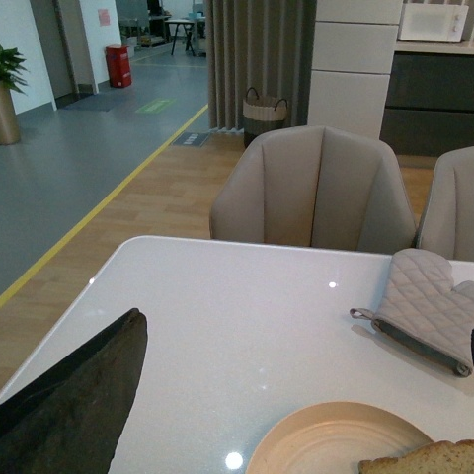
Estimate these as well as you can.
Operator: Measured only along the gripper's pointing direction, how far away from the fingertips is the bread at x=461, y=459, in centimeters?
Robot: 14.9 cm.
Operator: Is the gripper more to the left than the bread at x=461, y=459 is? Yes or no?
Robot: Yes.
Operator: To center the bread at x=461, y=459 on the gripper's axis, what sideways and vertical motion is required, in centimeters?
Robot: Right by 18.0 cm, then down by 30.9 cm.
